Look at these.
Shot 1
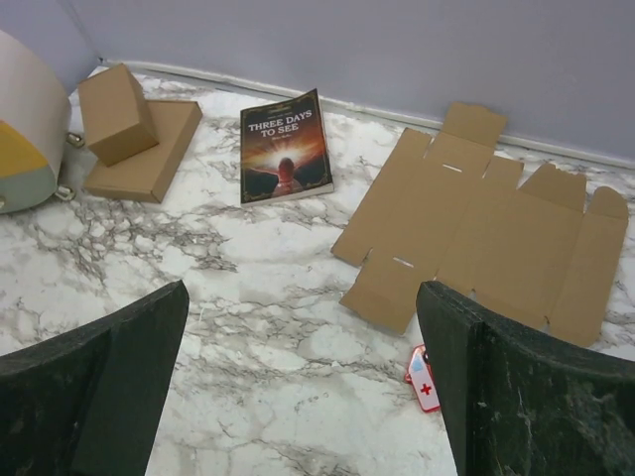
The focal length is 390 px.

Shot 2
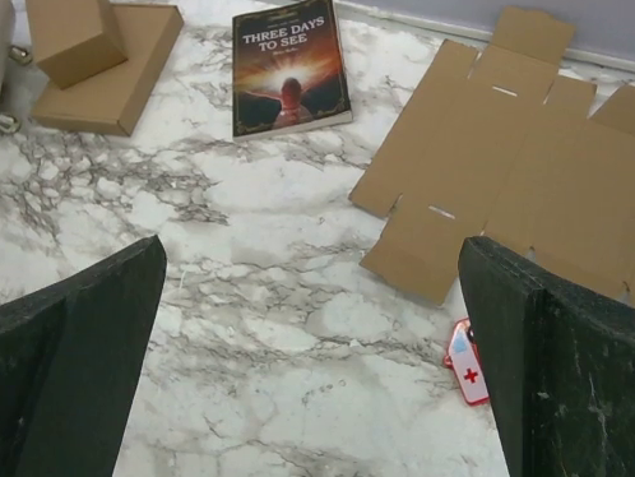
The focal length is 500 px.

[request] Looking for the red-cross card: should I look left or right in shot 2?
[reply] Right
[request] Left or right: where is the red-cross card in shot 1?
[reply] Right
